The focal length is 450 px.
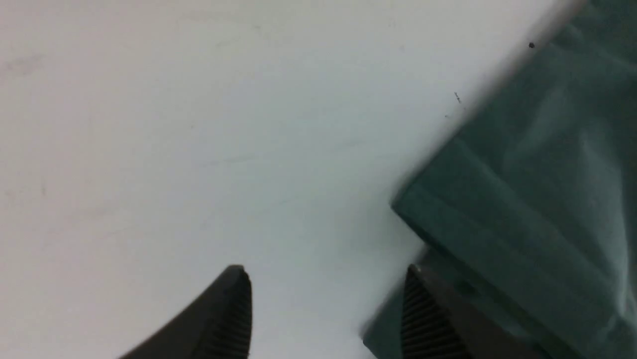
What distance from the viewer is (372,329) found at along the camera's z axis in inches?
11.49

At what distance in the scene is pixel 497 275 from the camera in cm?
28.6

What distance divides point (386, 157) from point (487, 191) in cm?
6.8

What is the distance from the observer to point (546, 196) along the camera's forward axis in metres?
0.286

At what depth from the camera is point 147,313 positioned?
245 mm

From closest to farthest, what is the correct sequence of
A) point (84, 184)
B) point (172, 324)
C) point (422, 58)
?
point (172, 324) → point (84, 184) → point (422, 58)

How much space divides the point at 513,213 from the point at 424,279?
20.3cm

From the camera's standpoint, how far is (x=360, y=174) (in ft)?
0.885

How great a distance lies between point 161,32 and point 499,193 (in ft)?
0.706

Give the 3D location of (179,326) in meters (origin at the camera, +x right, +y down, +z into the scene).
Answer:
(-0.026, 0.026, 0.084)

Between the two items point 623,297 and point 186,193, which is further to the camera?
point 623,297

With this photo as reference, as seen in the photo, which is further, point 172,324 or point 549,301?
point 549,301

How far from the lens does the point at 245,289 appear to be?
0.350ft

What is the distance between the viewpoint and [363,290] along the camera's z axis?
285 millimetres

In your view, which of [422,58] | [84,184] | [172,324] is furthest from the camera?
[422,58]

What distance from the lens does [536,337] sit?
30.1cm

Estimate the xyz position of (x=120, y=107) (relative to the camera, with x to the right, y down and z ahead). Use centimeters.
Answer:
(-9.9, -3.8, 22.3)

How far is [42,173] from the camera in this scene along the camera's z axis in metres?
0.217

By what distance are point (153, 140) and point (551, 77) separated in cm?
24.3

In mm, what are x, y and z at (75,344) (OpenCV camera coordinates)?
(-128, 83, 236)

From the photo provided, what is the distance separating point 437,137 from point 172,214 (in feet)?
0.539

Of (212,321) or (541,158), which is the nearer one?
(212,321)

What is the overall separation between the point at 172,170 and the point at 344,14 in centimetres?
12.6
